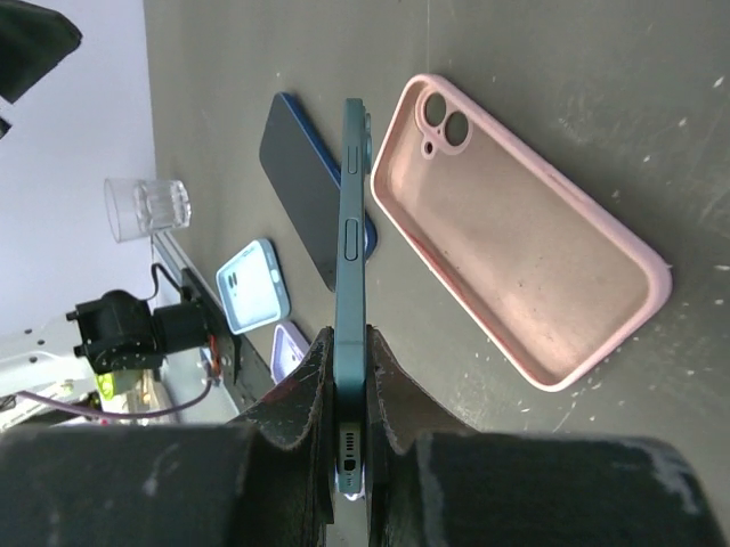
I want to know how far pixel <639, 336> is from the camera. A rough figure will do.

Approximately 17 centimetres.

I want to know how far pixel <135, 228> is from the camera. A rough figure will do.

Approximately 57 centimetres.

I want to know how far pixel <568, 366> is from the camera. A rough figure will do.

Approximately 19 centimetres.

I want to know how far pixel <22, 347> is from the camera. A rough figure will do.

Approximately 46 centimetres.

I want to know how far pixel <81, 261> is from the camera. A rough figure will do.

Approximately 77 centimetres.

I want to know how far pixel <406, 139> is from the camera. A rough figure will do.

Approximately 25 centimetres.

